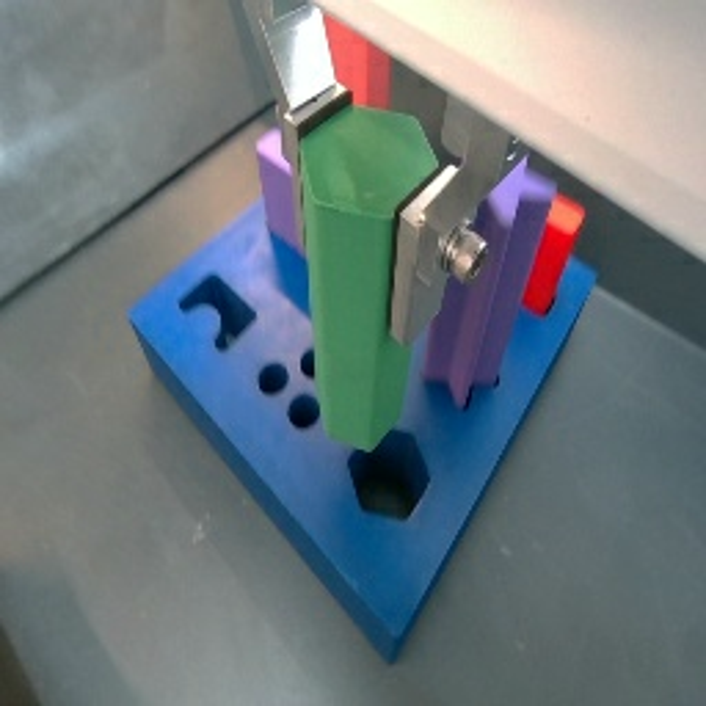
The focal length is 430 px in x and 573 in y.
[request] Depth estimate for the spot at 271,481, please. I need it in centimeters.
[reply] around 23 cm
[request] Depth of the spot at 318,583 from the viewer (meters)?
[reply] around 0.25 m
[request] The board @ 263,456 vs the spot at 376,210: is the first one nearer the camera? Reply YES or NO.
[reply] NO
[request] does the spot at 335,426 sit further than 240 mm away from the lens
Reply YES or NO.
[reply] NO
